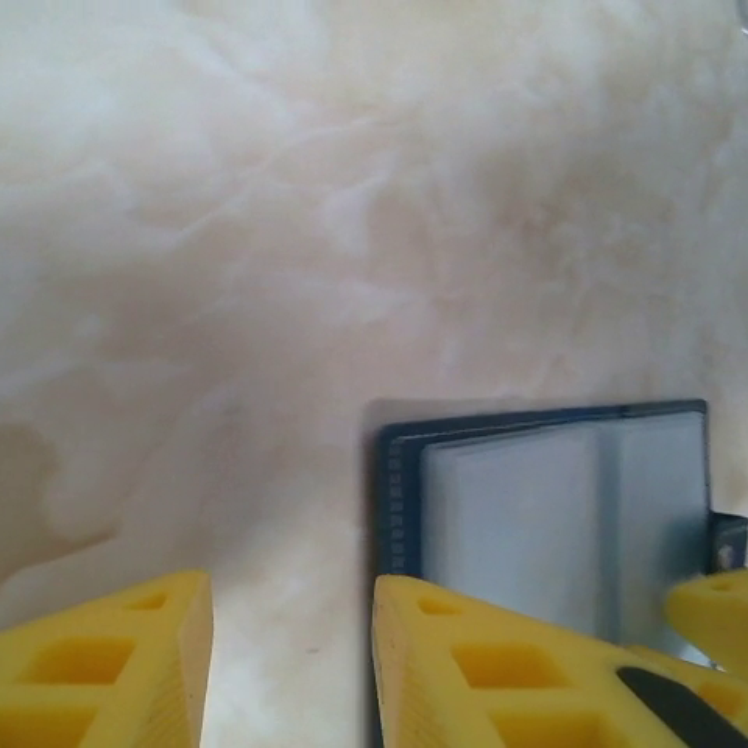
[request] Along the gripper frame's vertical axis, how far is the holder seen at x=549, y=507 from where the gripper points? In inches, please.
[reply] Go 1.0 inches down.
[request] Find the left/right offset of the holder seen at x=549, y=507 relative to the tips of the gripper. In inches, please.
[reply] It's 2.6 inches to the right.
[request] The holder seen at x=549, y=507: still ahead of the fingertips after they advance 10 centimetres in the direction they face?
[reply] Nope.
